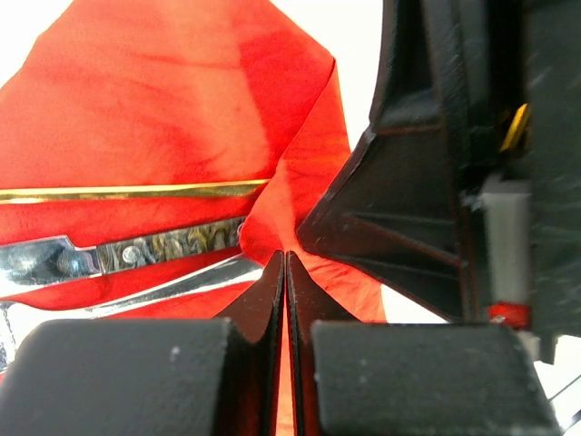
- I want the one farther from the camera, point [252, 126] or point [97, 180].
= point [252, 126]
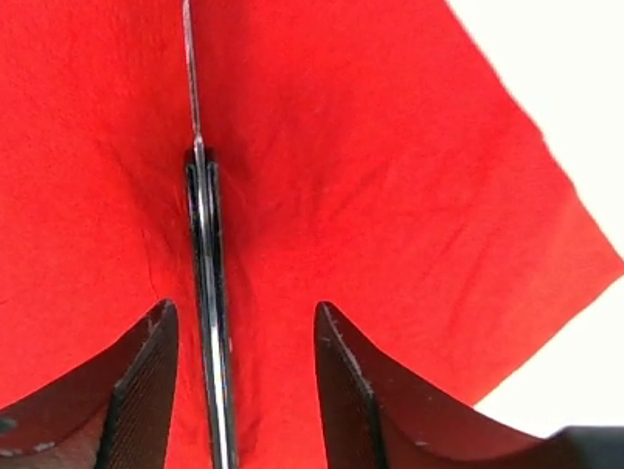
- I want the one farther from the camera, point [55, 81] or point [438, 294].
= point [438, 294]
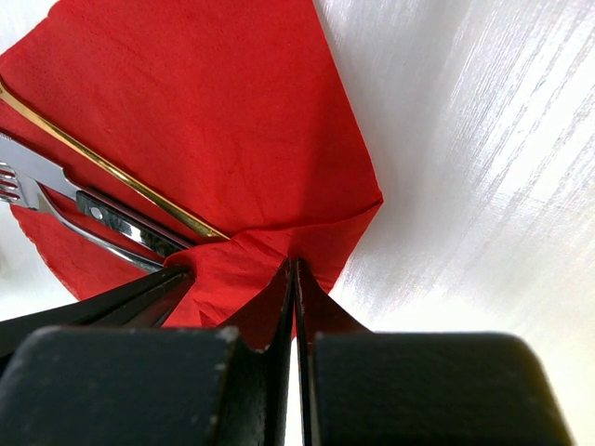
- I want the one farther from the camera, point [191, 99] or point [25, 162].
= point [25, 162]
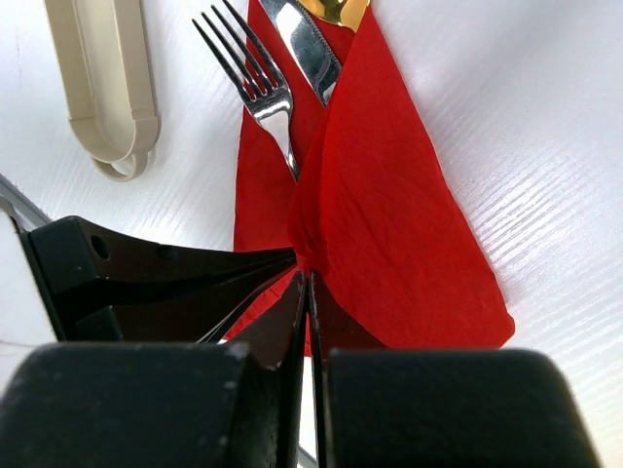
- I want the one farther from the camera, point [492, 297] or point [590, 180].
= point [492, 297]
